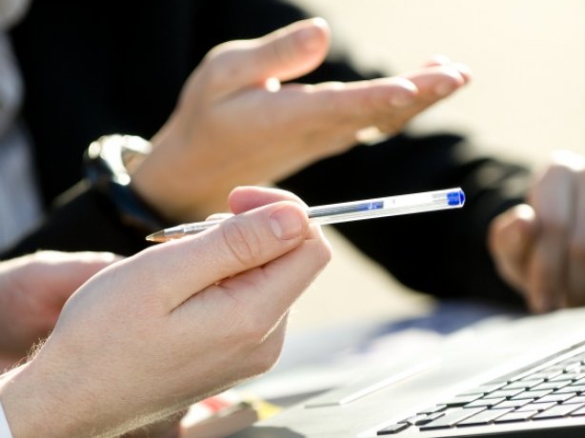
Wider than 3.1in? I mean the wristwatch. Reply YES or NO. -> NO
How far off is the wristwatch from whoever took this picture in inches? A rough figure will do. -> 38in, roughly.
